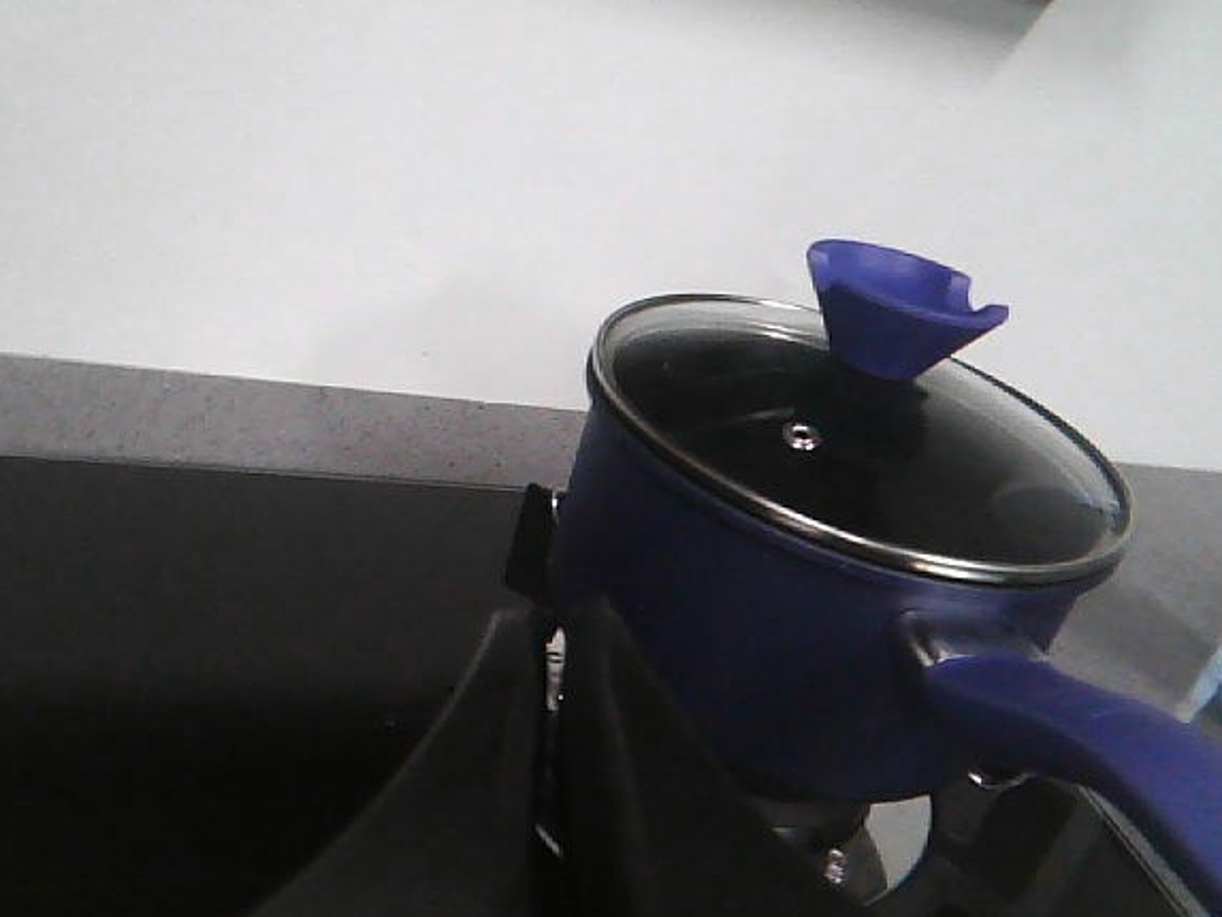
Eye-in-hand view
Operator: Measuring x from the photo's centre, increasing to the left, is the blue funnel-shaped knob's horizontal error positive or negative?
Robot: negative
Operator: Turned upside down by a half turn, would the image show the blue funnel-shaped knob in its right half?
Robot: no
